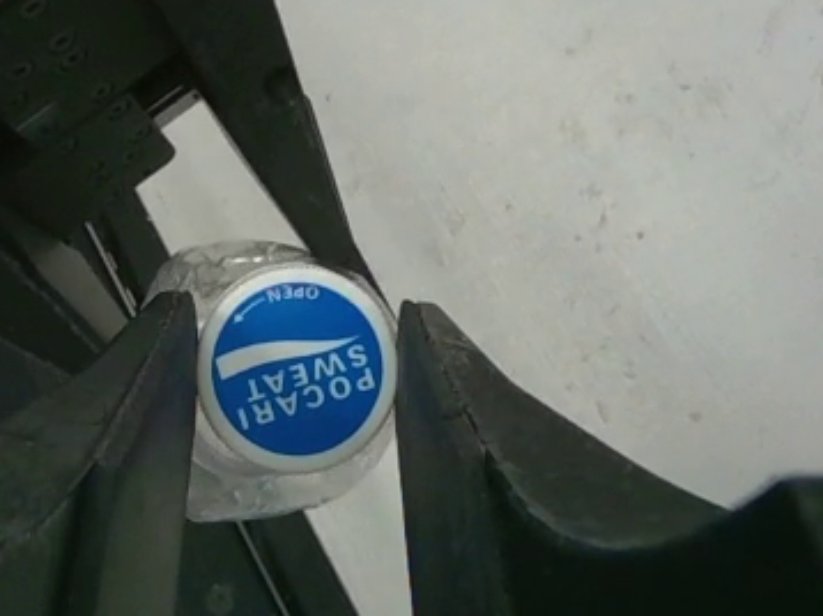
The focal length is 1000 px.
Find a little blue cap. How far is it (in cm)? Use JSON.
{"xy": [297, 336], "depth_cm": 13.9}
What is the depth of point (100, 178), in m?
0.25
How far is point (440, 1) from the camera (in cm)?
57.7
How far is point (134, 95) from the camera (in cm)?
23.6
